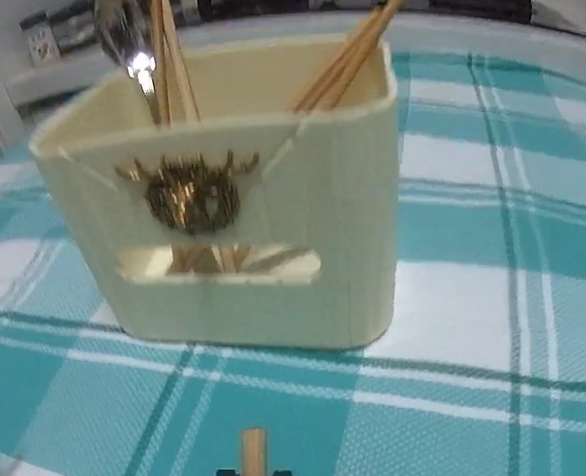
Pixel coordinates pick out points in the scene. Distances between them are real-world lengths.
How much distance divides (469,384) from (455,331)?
0.03m

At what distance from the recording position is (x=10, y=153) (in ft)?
1.88

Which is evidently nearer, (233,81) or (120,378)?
(120,378)

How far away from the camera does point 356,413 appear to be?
199 millimetres

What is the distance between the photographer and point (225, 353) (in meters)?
0.24

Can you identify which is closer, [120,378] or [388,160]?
[388,160]

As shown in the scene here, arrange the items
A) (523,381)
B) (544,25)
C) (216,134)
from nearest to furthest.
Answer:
(216,134) < (523,381) < (544,25)

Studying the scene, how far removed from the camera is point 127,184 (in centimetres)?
18.2

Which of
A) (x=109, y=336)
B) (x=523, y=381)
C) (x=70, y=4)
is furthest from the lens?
(x=70, y=4)

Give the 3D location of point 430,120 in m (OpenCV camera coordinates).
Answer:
(0.134, -0.121, 0.437)

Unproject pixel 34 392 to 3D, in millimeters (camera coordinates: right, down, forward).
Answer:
(-150, 83, 228)

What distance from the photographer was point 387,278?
21.3 centimetres

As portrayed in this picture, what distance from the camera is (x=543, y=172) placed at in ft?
1.16

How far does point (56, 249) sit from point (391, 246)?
26.8 cm

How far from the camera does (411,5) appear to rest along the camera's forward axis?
2.279ft

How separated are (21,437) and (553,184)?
0.41 meters

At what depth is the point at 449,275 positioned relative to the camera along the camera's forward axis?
0.26m

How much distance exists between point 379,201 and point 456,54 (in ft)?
1.65

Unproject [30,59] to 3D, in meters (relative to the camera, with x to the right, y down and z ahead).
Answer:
(-0.507, -0.401, 0.797)

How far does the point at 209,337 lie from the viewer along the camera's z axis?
0.24 meters

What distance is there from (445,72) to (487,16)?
0.21 meters

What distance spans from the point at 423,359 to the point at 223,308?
4.01 inches

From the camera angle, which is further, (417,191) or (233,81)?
(417,191)
